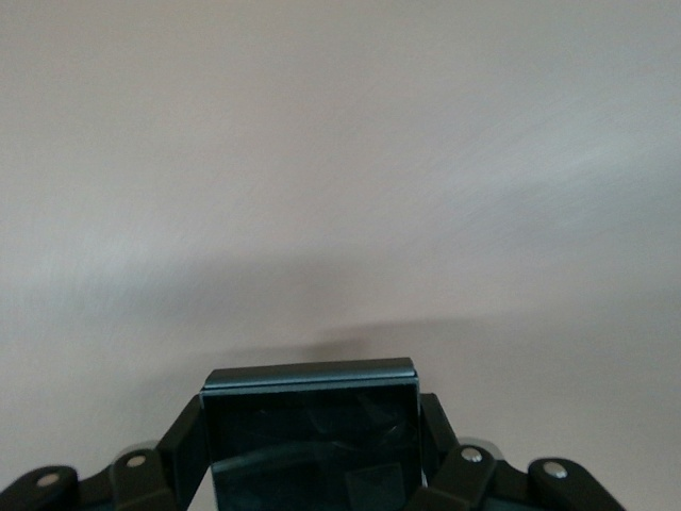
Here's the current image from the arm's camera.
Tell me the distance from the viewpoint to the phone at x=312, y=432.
Roughly 132 mm.
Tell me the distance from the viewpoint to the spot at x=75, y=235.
Roughly 213 mm.
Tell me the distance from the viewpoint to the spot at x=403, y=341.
Roughly 205 mm.
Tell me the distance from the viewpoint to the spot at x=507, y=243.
Roughly 200 mm.
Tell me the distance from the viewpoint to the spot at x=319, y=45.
Roughly 200 mm.
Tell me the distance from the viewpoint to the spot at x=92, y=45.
Roughly 207 mm.
